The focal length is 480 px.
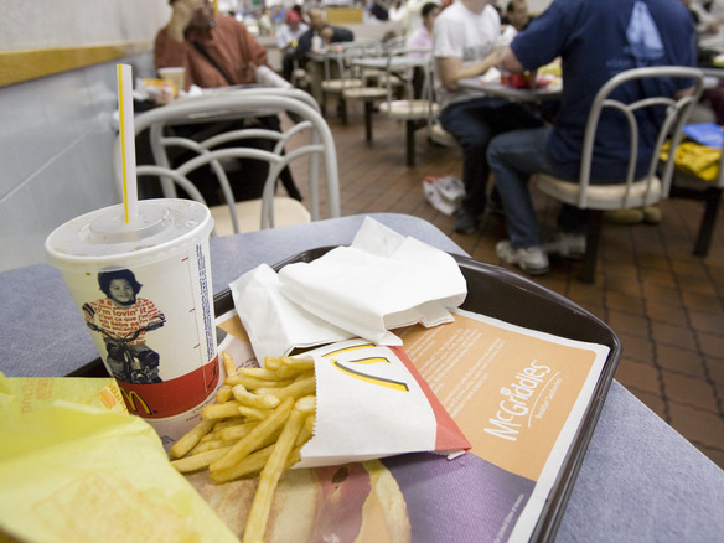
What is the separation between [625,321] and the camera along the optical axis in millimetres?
2328

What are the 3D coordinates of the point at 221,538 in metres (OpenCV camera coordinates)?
(-0.09, 0.18, 0.32)

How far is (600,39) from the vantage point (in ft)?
7.10

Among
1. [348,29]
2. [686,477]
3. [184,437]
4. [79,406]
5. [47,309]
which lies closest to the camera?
[79,406]

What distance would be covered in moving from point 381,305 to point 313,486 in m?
0.24

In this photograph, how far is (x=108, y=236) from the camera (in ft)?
1.56

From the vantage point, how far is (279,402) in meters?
0.49

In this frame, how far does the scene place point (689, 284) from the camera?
261 cm

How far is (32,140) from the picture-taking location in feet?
5.47

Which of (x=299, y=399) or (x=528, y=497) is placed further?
(x=299, y=399)

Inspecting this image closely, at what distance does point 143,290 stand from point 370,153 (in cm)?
538

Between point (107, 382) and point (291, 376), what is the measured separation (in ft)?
0.59

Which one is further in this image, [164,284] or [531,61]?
[531,61]

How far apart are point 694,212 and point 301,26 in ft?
26.2

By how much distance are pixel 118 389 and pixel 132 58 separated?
414 centimetres

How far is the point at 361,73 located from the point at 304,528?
24.9 ft

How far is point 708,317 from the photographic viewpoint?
2310 millimetres

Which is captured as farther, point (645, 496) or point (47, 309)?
point (47, 309)

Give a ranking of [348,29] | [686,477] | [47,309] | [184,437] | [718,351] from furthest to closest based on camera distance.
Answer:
1. [348,29]
2. [718,351]
3. [47,309]
4. [184,437]
5. [686,477]

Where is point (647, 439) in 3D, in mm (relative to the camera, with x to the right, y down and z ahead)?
(287, 169, 463)

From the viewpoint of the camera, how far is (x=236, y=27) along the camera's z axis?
3.58m

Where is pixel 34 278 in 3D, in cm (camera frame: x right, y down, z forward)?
(-60, 1, 90)

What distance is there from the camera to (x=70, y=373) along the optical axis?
24.1 inches
